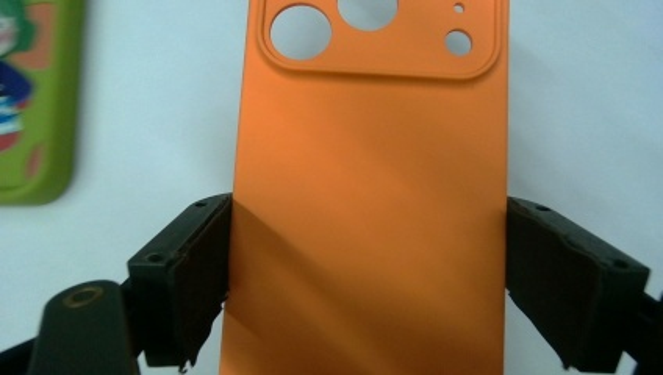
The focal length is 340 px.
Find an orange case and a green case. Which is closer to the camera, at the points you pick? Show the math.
Orange case: pixel (369, 207), depth: about 8.1 cm
Green case: pixel (39, 24), depth: about 14.7 cm
Comparison: 8.1 < 14.7
Closer: orange case
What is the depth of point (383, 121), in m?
0.08
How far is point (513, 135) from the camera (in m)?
0.14
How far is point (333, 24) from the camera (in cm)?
8.3
